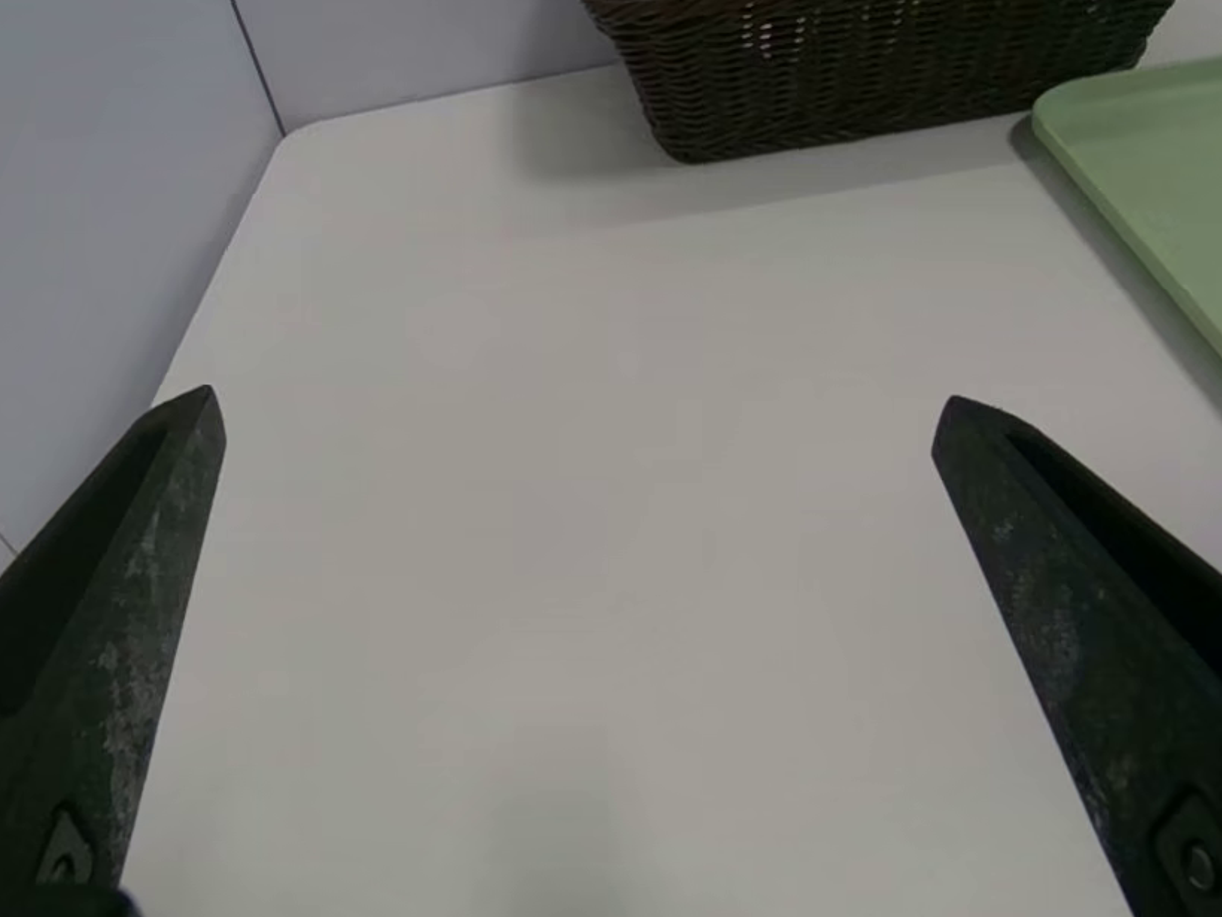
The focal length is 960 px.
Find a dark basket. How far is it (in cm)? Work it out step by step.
Position in the image: (887, 39)
Endpoints: (605, 34), (1149, 34)
Apparent span = 1149 − 605 = 544 px
Real span ≈ 25.5 cm
Distance from the camera = focal length × real span / apparent span = 960 × 25.5 / 544 = 45.0 cm
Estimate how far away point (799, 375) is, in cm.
37.1
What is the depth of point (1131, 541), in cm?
9.4
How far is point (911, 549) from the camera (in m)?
0.299
